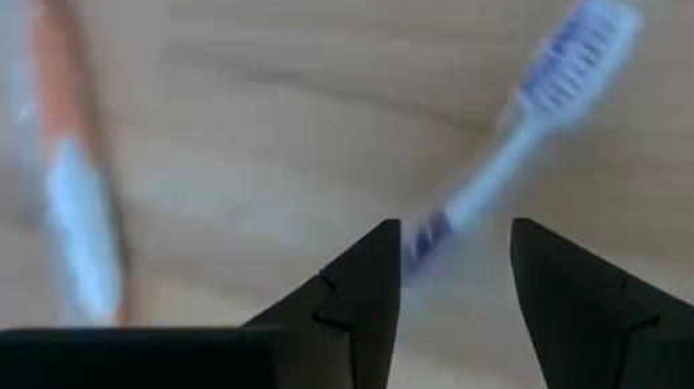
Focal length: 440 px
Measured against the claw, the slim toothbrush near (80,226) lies left.
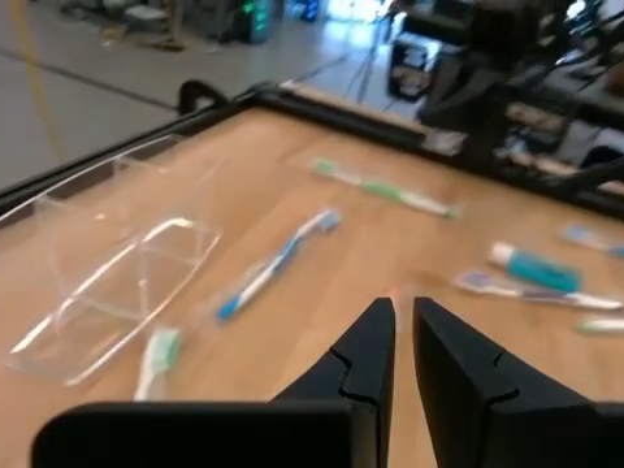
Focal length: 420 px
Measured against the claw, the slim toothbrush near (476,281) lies right.
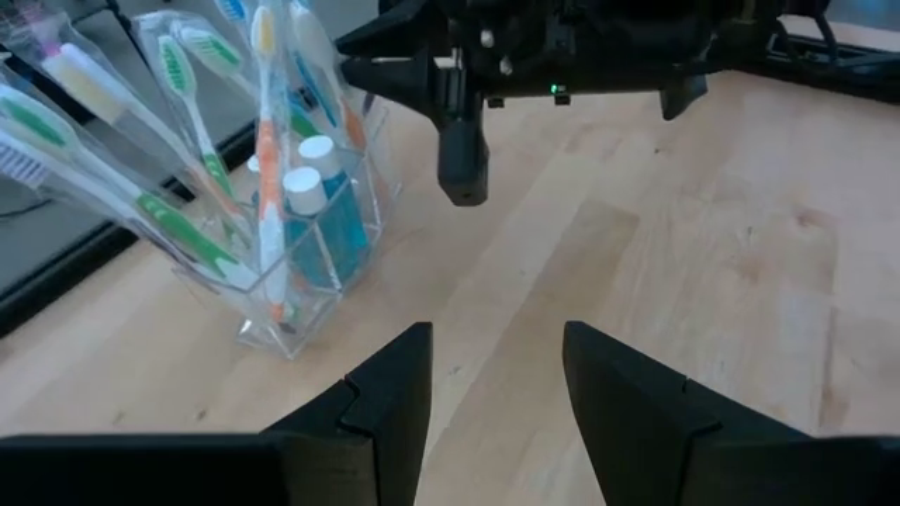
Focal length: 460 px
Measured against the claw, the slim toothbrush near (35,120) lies left.
